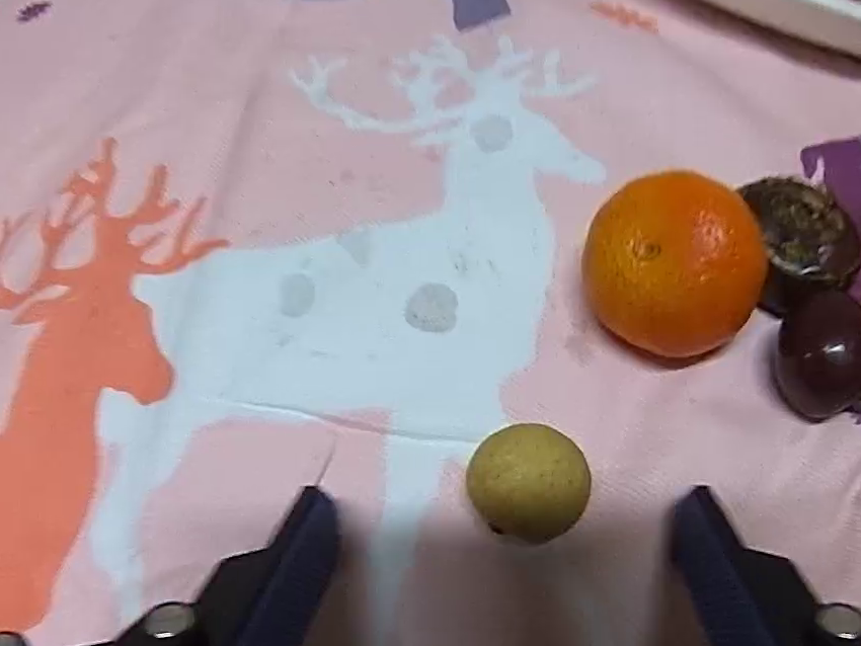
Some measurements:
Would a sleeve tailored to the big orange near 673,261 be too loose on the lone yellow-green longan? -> yes
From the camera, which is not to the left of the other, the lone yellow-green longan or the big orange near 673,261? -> the big orange
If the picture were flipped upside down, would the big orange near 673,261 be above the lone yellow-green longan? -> no
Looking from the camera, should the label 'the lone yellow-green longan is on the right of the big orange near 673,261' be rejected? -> yes
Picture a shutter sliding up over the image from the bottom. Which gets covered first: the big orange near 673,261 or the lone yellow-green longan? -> the lone yellow-green longan
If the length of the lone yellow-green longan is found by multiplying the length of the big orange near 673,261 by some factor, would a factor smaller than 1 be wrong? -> no
